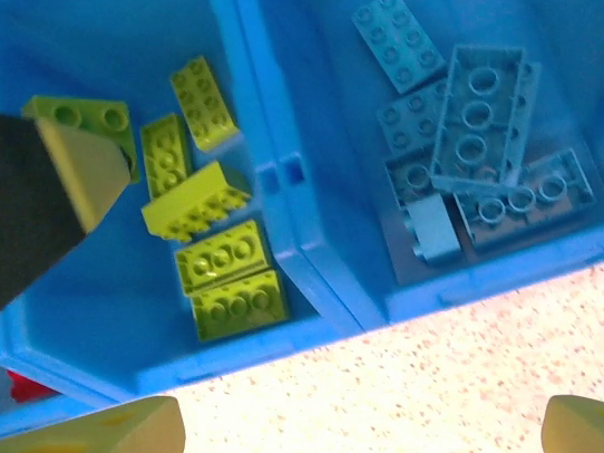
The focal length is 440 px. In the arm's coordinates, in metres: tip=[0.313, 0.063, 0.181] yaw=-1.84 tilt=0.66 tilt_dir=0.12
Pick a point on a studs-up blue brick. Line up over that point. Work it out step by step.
Studs-up blue brick: pixel (393, 36)
Going straight down, the gripper lands at: (442, 355)
Offset right in the image ≈ -0.021 m
Offset up in the image ≈ 0.196 m
Image right, in the arm's axes = (cos(yaw), sin(yaw)) = (cos(-1.84), sin(-1.84)) = (-0.266, -0.964)
Image up, in the arm's axes = (-sin(yaw), cos(yaw)) = (0.964, -0.266)
Move = offset right × image right + offset up × image up = -0.021 × (-0.266, -0.964) + 0.196 × (0.964, -0.266) = (0.195, -0.032) m
New position = tip + move = (0.313, 0.063) + (0.195, -0.032) = (0.508, 0.031) m
Length of the move = √(0.195² + (-0.032)²) = 0.198 m
Lined up to begin with (within 0.02 m)? 0.198 ≥ 0.02, so no
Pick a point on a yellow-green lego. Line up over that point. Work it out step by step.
Yellow-green lego: pixel (211, 123)
Going straight down, the gripper lands at: (442, 355)
Offset right in the image ≈ -0.149 m
Offset up in the image ≈ 0.156 m
Image right, in the arm's axes = (cos(yaw), sin(yaw)) = (cos(-1.84), sin(-1.84)) = (-0.266, -0.964)
Image up, in the arm's axes = (-sin(yaw), cos(yaw)) = (0.964, -0.266)
Move = offset right × image right + offset up × image up = -0.149 × (-0.266, -0.964) + 0.156 × (0.964, -0.266) = (0.190, 0.102) m
New position = tip + move = (0.313, 0.063) + (0.190, 0.102) = (0.503, 0.165) m
Length of the move = √(0.190² + 0.102²) = 0.216 m
Lined up to begin with (within 0.02 m)? 0.216 ≥ 0.02, so no
